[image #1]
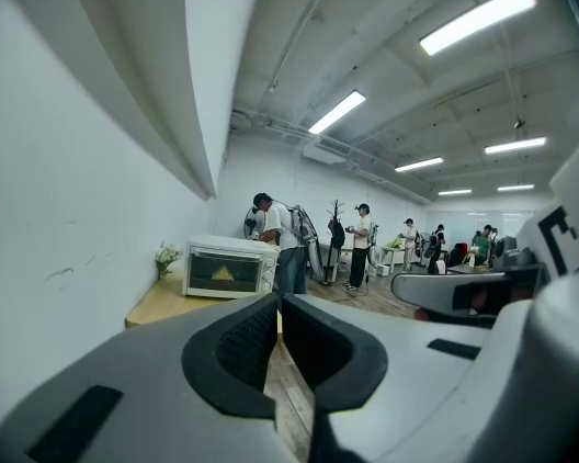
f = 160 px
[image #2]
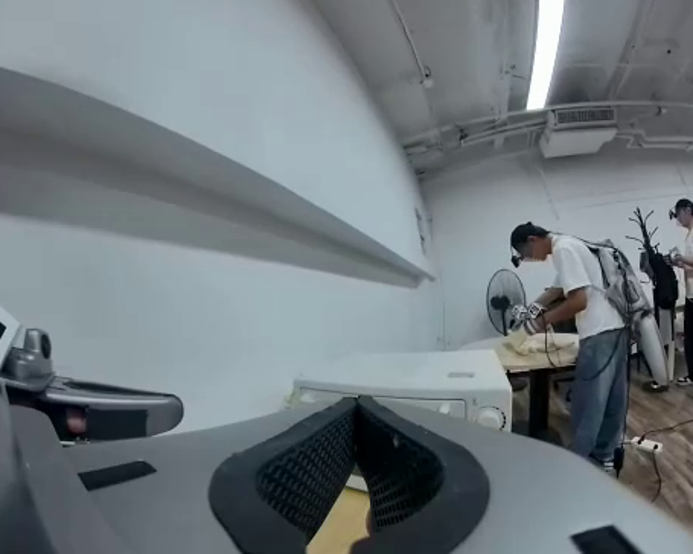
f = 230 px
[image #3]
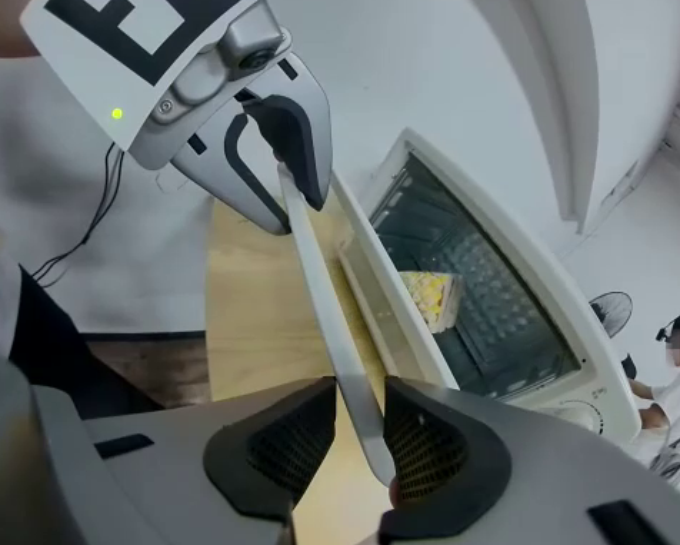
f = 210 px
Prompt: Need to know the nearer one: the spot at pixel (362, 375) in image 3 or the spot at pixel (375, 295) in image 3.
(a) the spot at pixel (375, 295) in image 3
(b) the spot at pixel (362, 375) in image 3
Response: b

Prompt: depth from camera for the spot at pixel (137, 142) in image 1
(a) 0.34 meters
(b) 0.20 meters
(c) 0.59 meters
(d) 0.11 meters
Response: a

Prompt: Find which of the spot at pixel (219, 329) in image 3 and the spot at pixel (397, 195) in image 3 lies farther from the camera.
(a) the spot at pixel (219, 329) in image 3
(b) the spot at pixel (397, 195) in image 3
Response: b

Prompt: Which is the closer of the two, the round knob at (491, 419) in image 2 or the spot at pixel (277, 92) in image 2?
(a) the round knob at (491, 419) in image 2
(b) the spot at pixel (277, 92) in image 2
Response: a

